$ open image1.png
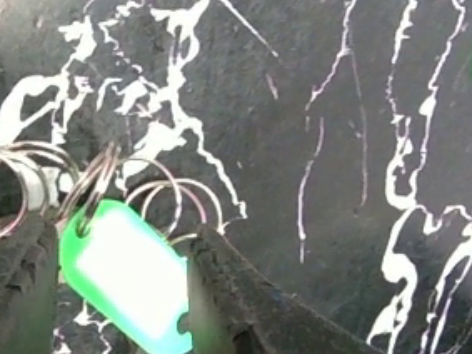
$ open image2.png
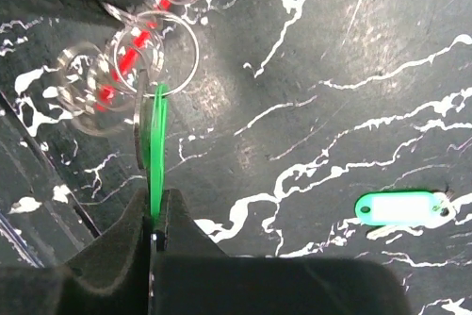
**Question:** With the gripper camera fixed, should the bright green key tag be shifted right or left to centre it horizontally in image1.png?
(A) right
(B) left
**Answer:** (A) right

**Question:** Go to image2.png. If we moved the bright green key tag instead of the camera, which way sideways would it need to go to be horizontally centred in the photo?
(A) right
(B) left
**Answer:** (B) left

